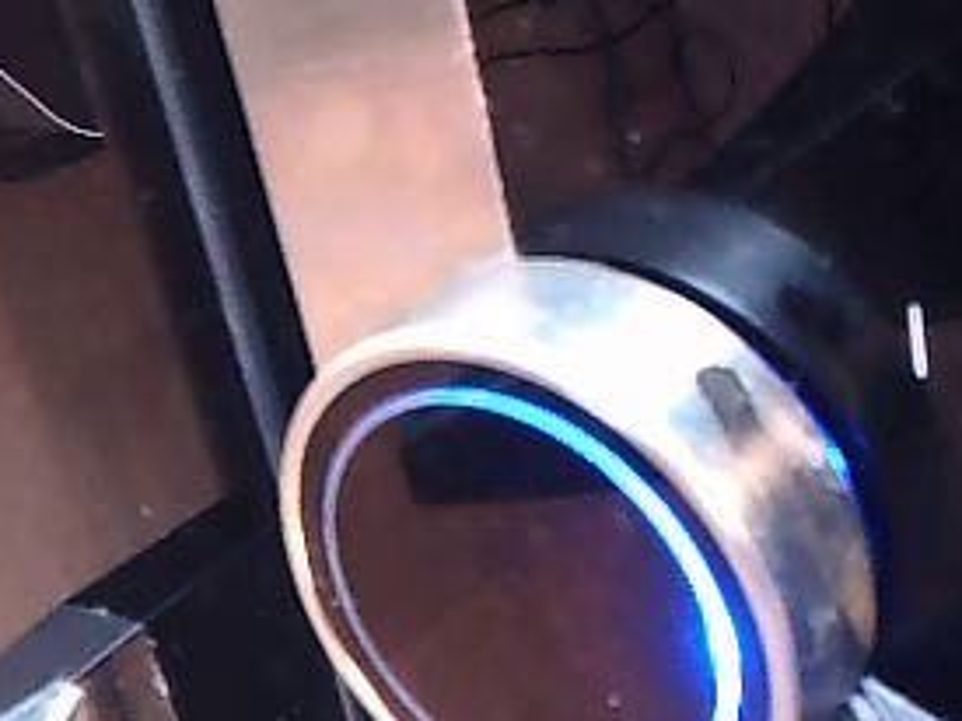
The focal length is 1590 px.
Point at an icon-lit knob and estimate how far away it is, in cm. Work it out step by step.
Location: (575, 530)
Edges: (302, 401), (856, 678)
Span in the image = sqrt((856 - 302)**2 + (678 - 401)**2) = 619 px
Real span ~ 4.9 cm
Depth = focal length * real span / span in the image = 1590 * 4.9 / 619 = 12.6 cm
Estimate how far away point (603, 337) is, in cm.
11.7
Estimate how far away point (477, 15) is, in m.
0.121
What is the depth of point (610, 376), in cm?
11.5
